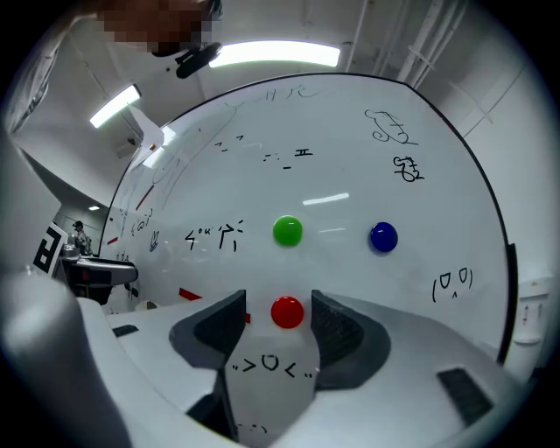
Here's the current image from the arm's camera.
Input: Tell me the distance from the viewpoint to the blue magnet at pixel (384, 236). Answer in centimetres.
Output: 10.6 cm, roughly.
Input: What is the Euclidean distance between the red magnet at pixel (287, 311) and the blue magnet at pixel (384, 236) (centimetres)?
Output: Just about 11.5 cm.
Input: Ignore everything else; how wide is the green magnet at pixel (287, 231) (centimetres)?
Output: Best guess: 2.8 cm.
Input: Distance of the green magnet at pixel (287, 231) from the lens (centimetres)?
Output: The green magnet at pixel (287, 231) sits about 12.8 cm away.
